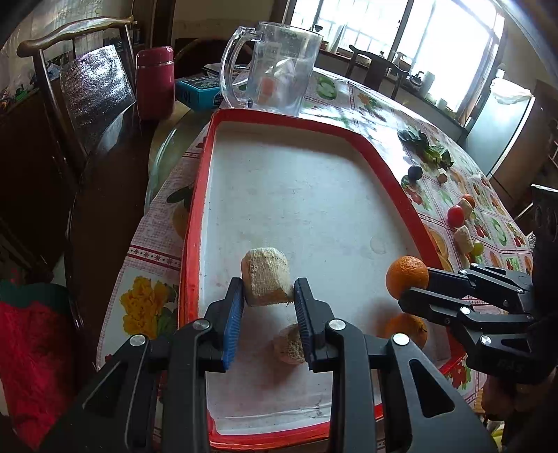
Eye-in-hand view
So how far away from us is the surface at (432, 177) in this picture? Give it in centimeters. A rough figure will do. 33 centimetres
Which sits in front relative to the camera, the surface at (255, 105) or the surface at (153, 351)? the surface at (153, 351)
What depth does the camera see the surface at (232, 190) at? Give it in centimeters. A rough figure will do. 19 centimetres
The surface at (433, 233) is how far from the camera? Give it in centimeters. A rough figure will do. 22 centimetres
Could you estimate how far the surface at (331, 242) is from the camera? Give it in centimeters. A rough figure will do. 17 centimetres
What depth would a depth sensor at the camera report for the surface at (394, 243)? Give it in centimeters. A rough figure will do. 19 centimetres
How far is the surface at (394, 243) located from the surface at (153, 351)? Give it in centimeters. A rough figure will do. 21 centimetres
